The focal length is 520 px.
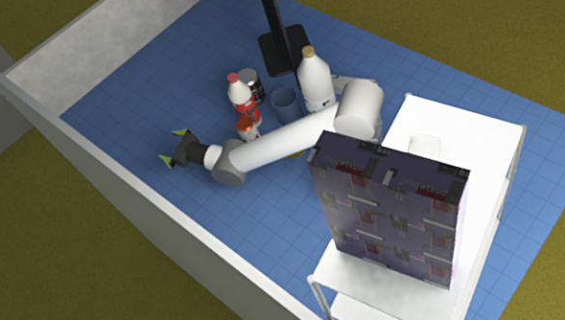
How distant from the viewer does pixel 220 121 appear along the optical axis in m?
1.687

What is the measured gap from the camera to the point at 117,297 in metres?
2.424

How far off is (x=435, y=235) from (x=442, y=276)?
0.139 meters

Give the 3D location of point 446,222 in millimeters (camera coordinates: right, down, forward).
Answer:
(208, 80, 649)

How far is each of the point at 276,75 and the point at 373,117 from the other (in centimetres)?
72.1

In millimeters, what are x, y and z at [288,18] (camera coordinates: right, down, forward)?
(21, -517, 1894)

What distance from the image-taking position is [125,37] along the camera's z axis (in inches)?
74.79

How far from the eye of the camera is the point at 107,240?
260.5 cm

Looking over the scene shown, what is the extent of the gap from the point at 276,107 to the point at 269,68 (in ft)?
0.863

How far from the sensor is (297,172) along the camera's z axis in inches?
59.44

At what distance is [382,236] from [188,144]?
84.3 centimetres

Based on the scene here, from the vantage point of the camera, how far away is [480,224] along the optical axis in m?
0.885

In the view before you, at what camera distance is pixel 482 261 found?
123.7 cm

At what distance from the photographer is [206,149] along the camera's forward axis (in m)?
1.467

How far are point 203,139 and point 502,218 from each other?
0.911 m

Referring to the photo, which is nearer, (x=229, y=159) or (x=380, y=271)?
(x=380, y=271)

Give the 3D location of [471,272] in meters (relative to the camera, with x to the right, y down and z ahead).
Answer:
(0.384, 0.230, 1.036)

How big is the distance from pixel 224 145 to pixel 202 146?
2.63 inches

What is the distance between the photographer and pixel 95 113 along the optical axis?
1828 mm
